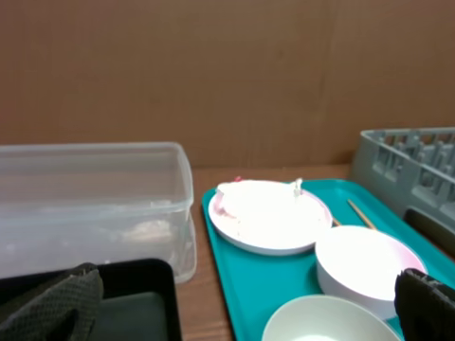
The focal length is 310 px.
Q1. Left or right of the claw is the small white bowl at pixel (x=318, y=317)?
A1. Right, that's it.

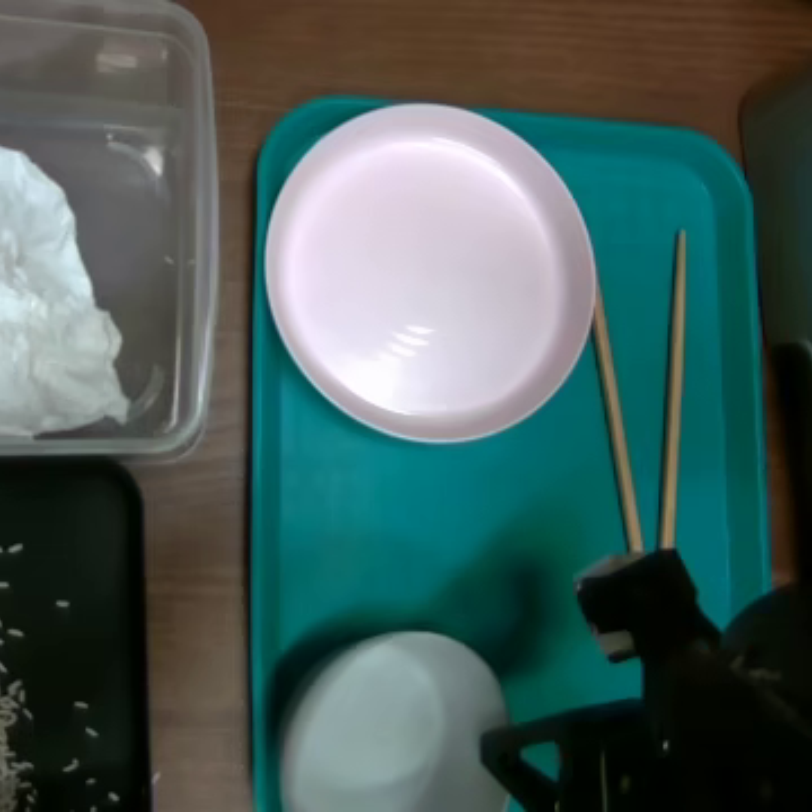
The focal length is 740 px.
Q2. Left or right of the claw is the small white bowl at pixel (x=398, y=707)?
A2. Right, that's it.

